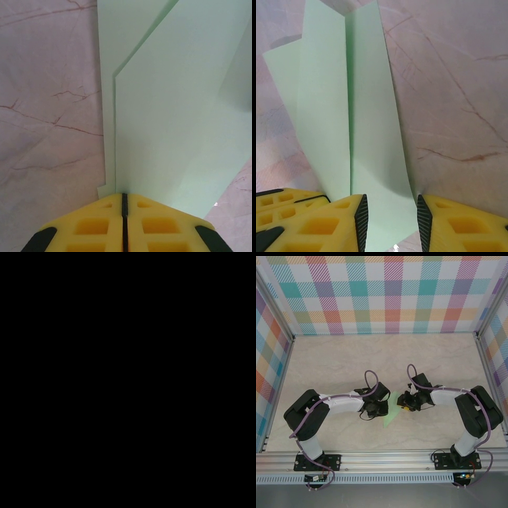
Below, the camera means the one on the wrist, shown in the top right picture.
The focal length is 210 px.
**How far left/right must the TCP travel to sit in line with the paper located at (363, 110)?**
13 mm left.

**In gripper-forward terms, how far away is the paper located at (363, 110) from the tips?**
20 mm.

